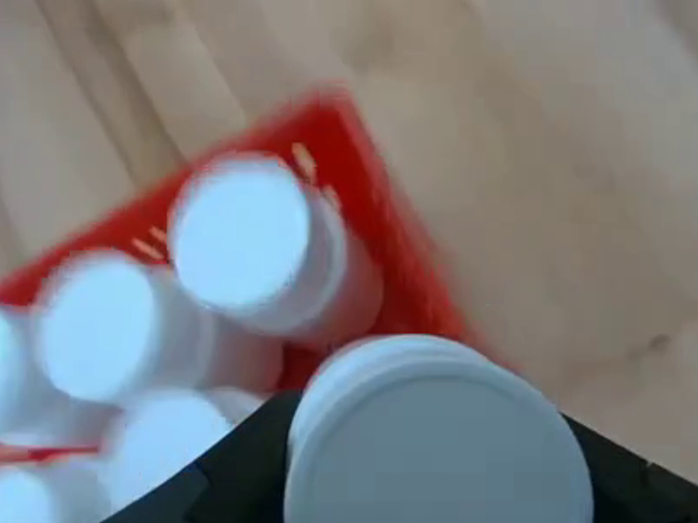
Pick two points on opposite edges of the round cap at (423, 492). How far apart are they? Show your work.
True size ≈ 3.5 cm
Edge pixels: (287, 492), (591, 492)
Size in pixels = 591 - 287 = 304 px
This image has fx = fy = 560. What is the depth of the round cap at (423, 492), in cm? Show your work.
Distance from the camera = focal length · true size / size in pixels = 560 · 3.5 / 304 = 6.4 cm
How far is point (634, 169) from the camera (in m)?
0.194
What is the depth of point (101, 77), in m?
0.254
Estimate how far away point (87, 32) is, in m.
0.259
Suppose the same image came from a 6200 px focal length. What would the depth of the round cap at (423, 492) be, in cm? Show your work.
Distance from the camera = focal length · true size / size in pixels = 6200 · 3.5 / 304 = 71.4 cm
